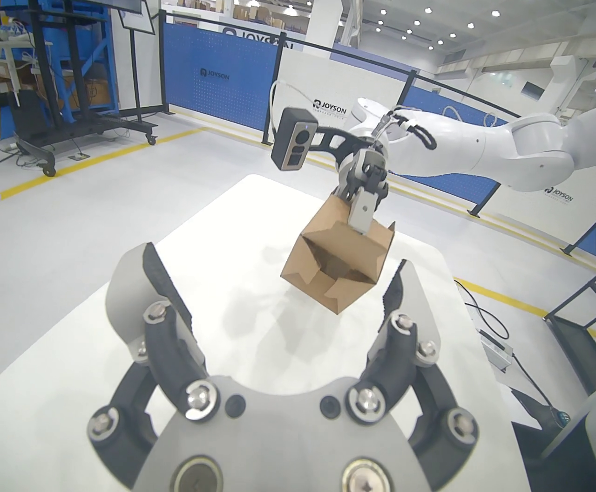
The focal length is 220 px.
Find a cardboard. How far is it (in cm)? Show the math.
Location: (334, 263)
Opposite edges: (300, 235), (379, 275)
Apparent size = sqrt((379 - 300)**2 + (275 - 235)**2) = 89 px
Real size ~ 8.1 cm
Depth = focal length * real size / apparent size = 220 * 8.1 / 89 = 20.0 cm
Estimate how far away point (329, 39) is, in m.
3.465
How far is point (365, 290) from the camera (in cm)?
20.9
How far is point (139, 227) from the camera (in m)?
1.256
